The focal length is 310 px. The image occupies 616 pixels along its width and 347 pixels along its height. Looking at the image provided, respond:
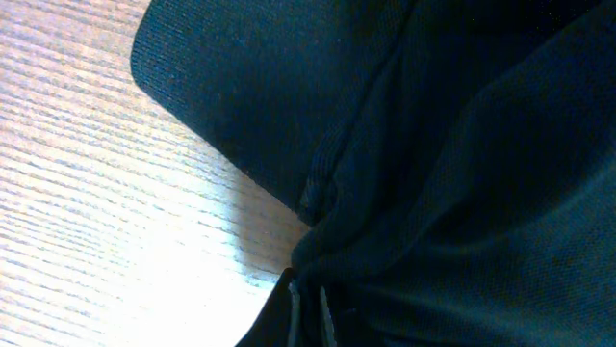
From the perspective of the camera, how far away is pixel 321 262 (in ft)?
0.315

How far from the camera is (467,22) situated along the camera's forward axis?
0.280ft

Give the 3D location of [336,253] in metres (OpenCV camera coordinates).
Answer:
(0.008, 0.024, 0.096)

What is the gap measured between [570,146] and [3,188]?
0.183 meters

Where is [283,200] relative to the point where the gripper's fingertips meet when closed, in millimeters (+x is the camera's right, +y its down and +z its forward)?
(-8, -25, 5)

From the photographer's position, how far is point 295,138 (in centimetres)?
9.6

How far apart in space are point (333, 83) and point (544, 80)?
0.185 ft

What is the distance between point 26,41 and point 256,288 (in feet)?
0.363

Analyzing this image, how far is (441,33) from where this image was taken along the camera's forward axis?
0.086 m

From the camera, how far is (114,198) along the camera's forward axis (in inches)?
4.25

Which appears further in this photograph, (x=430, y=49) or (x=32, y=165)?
(x=32, y=165)

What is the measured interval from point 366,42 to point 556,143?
0.193 ft

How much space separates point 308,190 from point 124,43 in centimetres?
7.4

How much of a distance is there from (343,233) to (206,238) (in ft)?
0.156

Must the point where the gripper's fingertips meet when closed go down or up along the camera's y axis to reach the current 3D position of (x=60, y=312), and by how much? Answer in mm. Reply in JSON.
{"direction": "down", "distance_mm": 20}

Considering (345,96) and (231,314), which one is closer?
(345,96)

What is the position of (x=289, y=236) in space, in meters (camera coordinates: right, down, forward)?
(-0.007, 0.021, 0.105)

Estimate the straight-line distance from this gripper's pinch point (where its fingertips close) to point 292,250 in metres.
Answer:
0.014

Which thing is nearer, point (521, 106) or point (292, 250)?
point (521, 106)

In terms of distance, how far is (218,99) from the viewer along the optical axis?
9.7 cm

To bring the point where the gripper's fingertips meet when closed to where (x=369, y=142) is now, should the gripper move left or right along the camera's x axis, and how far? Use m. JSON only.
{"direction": "right", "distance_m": 0.018}

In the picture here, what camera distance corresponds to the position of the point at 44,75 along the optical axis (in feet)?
0.333

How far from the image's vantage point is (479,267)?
9.3 centimetres

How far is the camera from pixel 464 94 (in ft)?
0.291

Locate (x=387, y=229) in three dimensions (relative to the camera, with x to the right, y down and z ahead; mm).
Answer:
(23, 17, 94)
